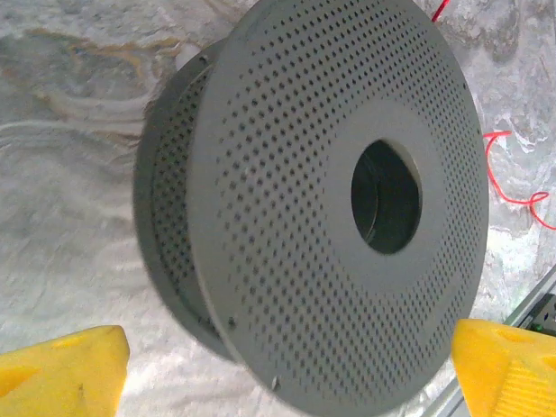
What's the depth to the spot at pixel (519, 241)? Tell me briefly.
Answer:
Roughly 42.1 cm.
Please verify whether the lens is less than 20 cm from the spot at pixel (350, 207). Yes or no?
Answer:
Yes.
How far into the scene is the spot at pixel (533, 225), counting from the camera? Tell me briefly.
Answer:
45.0 cm from the camera.
